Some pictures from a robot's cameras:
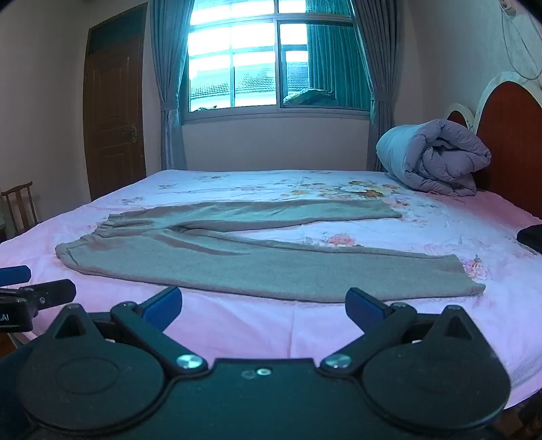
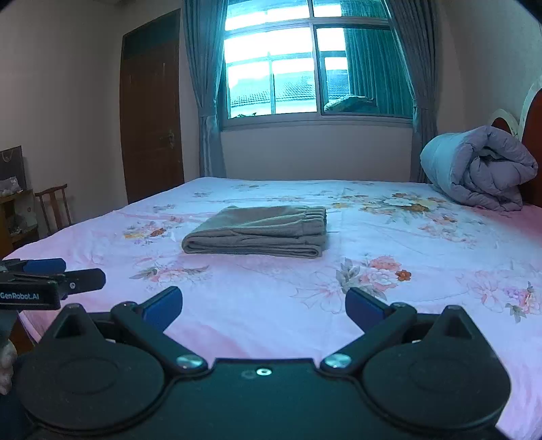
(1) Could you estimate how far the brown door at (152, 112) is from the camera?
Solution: 2.16 metres
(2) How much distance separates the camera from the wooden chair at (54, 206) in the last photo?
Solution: 1.67 metres
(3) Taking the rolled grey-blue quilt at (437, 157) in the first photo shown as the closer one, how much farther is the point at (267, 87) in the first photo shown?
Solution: 1.02 metres
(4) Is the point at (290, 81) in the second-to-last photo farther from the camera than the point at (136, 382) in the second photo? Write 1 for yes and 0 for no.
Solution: 1
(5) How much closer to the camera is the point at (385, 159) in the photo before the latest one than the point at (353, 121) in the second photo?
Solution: 0.47 metres
